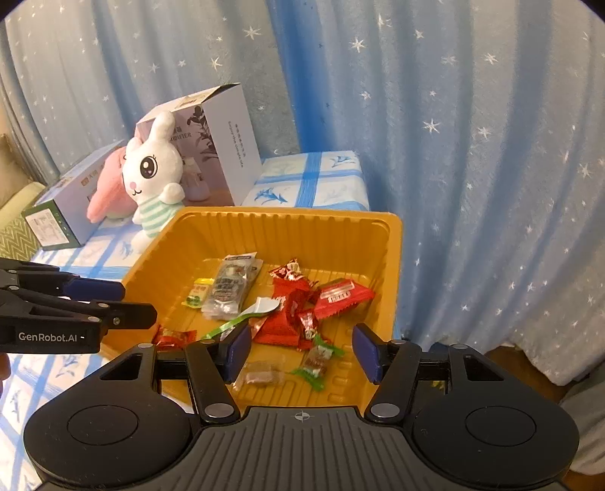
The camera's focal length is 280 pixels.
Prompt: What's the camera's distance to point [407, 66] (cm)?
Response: about 35.9 cm

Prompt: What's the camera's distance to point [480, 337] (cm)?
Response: about 80.2 cm

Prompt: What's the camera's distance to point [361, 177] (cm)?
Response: about 46.5 cm

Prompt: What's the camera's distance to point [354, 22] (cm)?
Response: about 34.9 cm

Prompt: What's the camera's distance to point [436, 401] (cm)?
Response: about 5.7 cm

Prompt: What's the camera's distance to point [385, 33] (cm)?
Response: about 31.6 cm

